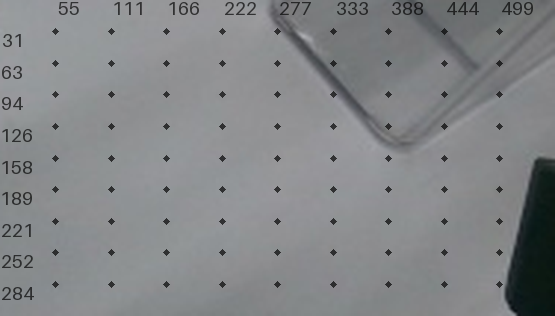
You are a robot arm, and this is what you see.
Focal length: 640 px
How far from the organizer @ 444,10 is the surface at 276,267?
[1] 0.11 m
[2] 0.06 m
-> [1] 0.11 m
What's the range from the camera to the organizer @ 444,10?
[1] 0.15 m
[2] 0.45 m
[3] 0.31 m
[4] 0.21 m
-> [4] 0.21 m
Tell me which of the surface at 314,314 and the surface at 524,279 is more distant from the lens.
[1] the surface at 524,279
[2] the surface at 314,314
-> [2] the surface at 314,314
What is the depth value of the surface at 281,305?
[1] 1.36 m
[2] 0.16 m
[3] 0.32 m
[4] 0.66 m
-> [2] 0.16 m
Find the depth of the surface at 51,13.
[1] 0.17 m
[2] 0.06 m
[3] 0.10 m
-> [1] 0.17 m
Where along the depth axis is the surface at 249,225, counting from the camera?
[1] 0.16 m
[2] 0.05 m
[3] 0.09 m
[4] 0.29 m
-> [1] 0.16 m
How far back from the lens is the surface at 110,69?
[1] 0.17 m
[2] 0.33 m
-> [1] 0.17 m
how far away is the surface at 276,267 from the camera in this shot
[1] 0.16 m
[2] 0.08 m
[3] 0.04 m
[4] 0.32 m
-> [1] 0.16 m
